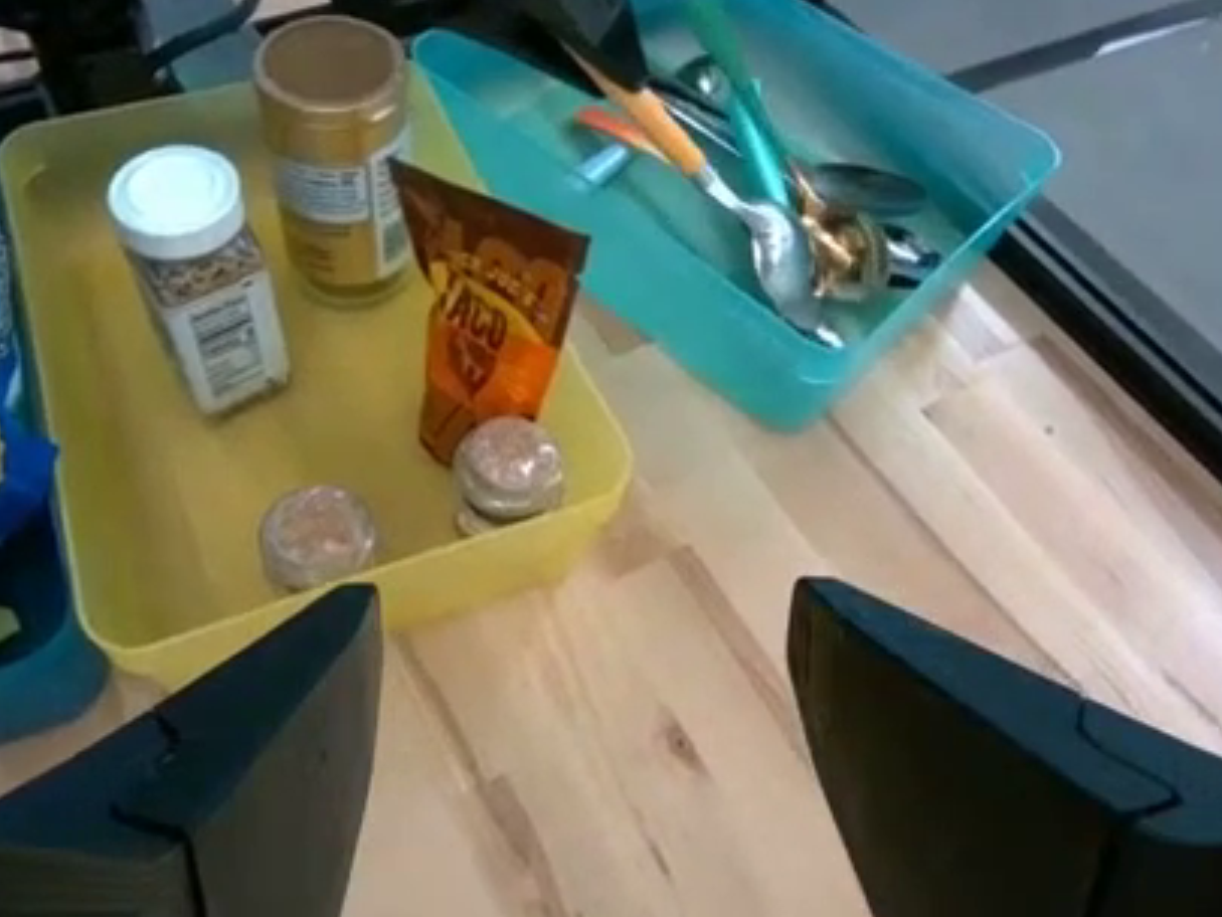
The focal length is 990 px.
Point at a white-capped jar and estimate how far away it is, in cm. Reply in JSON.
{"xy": [173, 200], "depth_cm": 33.4}
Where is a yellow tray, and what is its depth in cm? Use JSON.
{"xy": [173, 475], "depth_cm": 40.1}
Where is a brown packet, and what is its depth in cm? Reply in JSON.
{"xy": [502, 260], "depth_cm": 33.3}
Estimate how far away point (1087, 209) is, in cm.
179.4
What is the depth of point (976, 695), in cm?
7.9
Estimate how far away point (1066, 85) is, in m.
1.999
